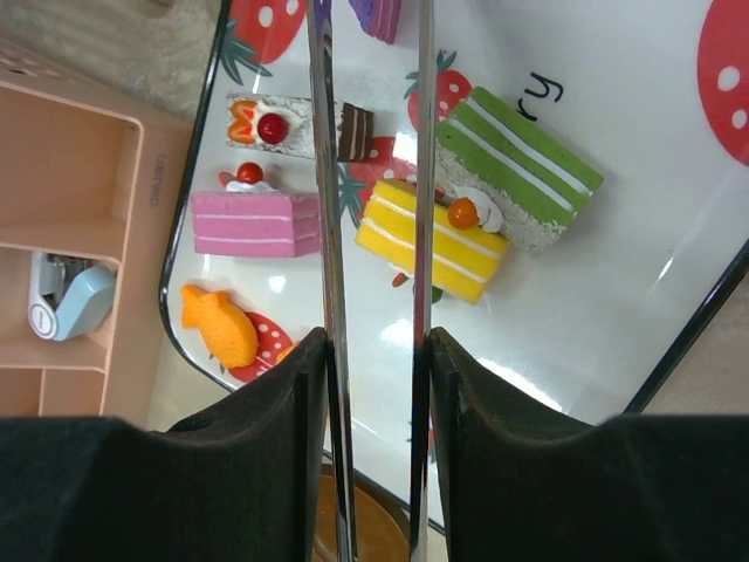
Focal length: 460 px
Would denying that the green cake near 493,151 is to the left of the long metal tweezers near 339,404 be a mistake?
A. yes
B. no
B. no
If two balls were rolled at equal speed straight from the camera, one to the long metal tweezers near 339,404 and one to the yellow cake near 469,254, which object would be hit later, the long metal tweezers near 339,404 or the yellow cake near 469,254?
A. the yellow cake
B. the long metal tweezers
A. the yellow cake
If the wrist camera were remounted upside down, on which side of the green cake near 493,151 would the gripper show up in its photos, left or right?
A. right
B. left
A. right
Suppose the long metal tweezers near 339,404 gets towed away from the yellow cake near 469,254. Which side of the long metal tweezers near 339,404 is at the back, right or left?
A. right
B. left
A. right
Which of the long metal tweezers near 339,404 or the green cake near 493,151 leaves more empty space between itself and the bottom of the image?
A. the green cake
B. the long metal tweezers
A. the green cake
